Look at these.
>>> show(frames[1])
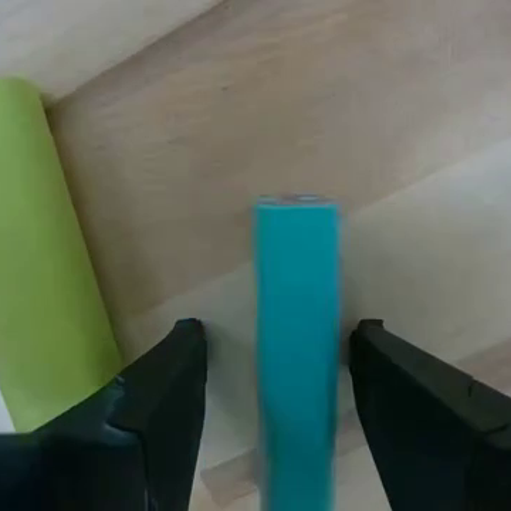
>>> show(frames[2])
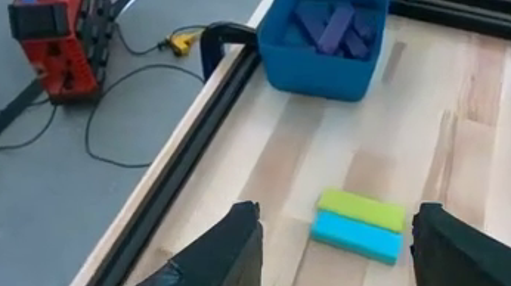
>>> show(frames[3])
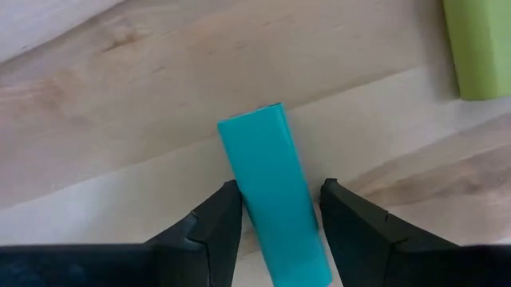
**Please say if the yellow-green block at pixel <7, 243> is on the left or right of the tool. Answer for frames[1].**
Left

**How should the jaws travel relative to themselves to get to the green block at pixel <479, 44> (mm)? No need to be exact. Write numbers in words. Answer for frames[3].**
Right: sixty-four millimetres / up: fifty-eight millimetres / back: four millimetres

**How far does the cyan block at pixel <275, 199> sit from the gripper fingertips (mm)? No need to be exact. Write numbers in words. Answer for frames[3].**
Sixteen millimetres

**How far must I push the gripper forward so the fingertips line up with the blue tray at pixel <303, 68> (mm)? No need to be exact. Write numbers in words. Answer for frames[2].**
Three hundred ninety-five millimetres

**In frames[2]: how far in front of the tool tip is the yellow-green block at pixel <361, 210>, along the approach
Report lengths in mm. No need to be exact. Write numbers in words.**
Two hundred eighty-one millimetres

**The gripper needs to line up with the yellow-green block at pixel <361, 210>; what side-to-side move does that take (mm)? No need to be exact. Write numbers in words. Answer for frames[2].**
Right: forty-seven millimetres

